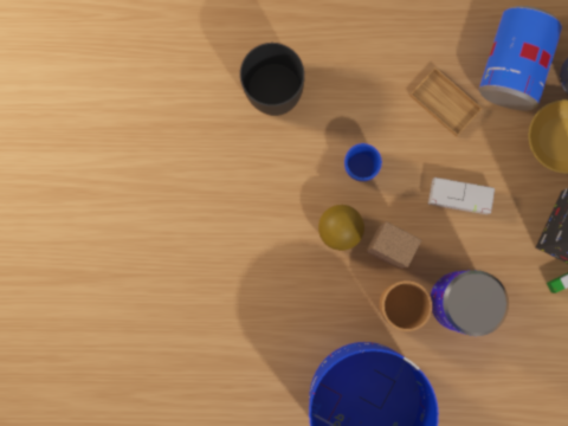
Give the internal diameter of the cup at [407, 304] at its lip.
Around 0.05 meters
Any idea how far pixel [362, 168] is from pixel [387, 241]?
Around 0.14 meters
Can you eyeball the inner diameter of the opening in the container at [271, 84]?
Around 0.07 meters
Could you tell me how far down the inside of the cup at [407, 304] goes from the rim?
Around 0.05 meters
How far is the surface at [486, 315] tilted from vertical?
Around 90 degrees
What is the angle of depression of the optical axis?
Around 85 degrees
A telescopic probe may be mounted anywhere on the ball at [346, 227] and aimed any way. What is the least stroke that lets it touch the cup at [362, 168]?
Around 0.03 meters
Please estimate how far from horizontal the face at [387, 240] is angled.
Around 0 degrees
